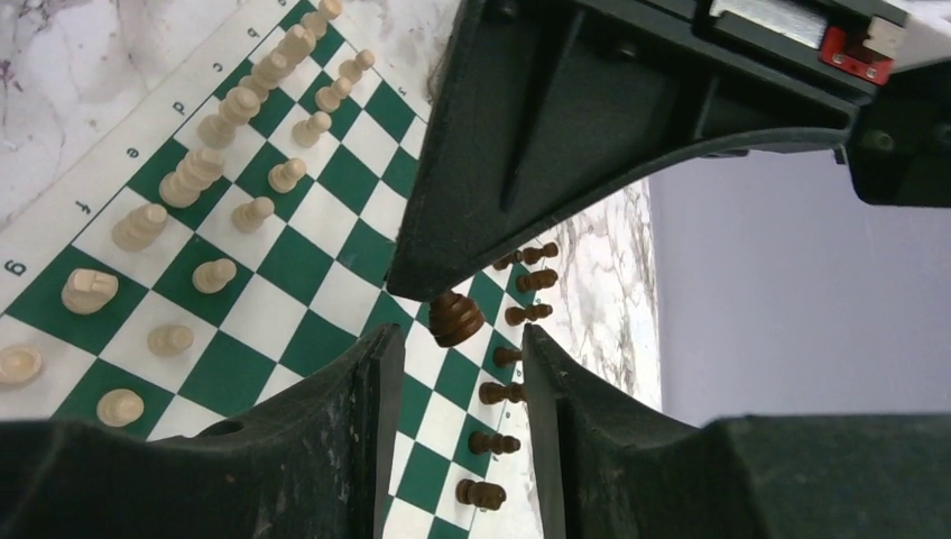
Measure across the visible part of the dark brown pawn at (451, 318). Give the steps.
Real span ≈ 1.5 cm
Endpoints: (431, 332), (475, 303)
Span in the image = √((475 - 431)² + (332 - 303)²) = 53 px
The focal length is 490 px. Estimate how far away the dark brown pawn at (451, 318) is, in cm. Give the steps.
Distance = focal length × real span / span in the image = 490 × 1.5 / 53 = 13.9 cm
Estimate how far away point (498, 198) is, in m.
0.119
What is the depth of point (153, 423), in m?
0.226
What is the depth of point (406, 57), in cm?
39.5
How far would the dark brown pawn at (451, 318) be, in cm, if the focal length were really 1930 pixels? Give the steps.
Distance = focal length × real span / span in the image = 1930 × 1.5 / 53 = 54.6 cm
